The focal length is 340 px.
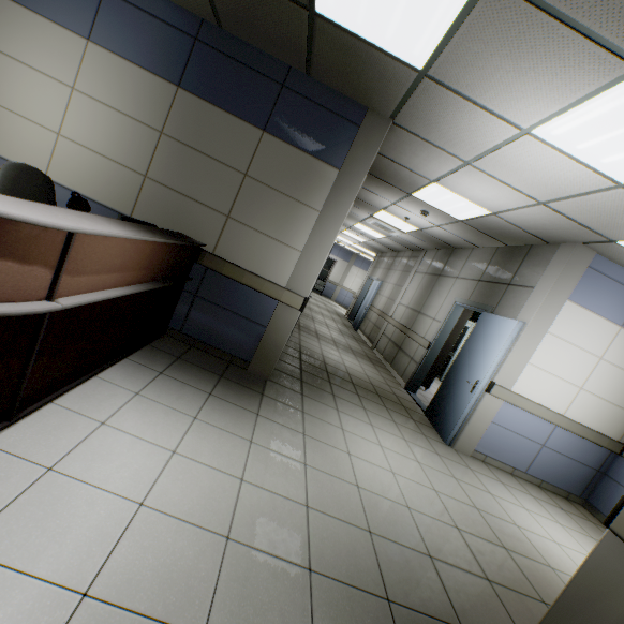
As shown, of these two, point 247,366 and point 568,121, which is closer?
point 568,121

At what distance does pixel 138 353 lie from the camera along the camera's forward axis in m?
3.35

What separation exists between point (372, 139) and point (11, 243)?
11.5ft

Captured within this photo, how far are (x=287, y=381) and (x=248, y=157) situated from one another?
2767 mm

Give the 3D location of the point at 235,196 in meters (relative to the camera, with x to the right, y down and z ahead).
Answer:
(-0.88, -1.30, 3.93)

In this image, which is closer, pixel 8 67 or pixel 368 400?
pixel 8 67

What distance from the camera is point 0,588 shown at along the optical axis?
3.84ft

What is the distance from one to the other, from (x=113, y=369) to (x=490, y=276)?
6107 millimetres

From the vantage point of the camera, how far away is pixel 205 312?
4118 mm

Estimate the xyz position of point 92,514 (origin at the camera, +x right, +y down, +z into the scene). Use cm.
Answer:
(-106, 98, 159)

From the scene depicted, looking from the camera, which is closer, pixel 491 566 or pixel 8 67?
pixel 491 566

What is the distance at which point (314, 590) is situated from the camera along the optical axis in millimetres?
1766

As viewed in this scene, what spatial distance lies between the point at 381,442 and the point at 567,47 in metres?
3.72

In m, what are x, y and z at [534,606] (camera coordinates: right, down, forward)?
(1.63, 2.17, 2.49)

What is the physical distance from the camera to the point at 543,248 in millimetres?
5331

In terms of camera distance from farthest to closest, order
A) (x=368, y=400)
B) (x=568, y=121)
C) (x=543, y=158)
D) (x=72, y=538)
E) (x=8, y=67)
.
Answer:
(x=368, y=400)
(x=8, y=67)
(x=543, y=158)
(x=568, y=121)
(x=72, y=538)

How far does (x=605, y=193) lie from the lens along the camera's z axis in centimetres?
334

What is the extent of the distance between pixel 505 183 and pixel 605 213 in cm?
101

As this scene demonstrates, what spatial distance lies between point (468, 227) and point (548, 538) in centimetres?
470

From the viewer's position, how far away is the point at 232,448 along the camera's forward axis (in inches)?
102

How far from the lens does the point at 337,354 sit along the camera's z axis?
758cm

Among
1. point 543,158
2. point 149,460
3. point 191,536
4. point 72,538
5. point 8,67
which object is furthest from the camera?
point 8,67

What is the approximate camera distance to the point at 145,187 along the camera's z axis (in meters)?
3.87
